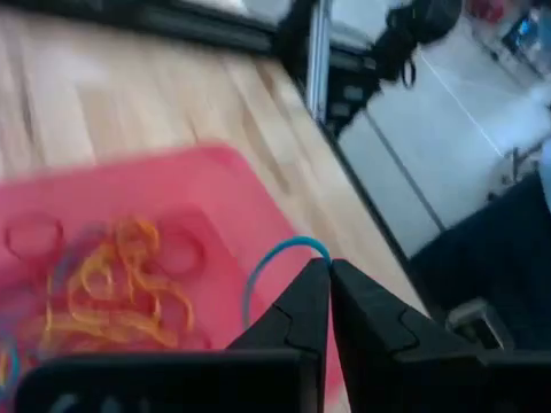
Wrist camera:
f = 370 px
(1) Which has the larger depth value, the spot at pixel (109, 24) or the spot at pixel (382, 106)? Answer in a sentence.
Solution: When the spot at pixel (109, 24) and the spot at pixel (382, 106) are compared by camera distance, the farther is the spot at pixel (382, 106).
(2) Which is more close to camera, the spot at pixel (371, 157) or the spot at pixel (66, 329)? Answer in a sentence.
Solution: Of the two, the spot at pixel (371, 157) and the spot at pixel (66, 329), the one nearest the camera is the spot at pixel (66, 329).
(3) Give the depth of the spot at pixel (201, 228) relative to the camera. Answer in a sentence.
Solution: The camera sees the spot at pixel (201, 228) at a depth of 12.3 inches.
